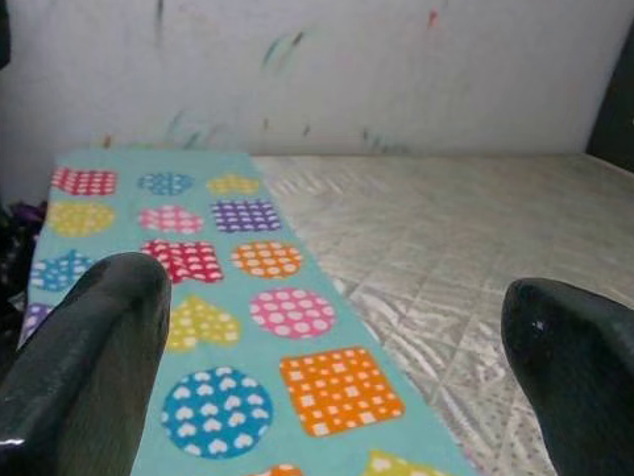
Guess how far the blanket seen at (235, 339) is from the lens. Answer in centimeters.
74.7 centimeters
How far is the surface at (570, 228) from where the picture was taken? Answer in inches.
50.0 inches
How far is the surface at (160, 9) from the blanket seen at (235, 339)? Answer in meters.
0.881 meters
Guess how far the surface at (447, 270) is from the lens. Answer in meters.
1.007 meters
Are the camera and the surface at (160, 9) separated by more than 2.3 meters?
Nope
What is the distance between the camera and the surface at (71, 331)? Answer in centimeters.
6.9 centimeters
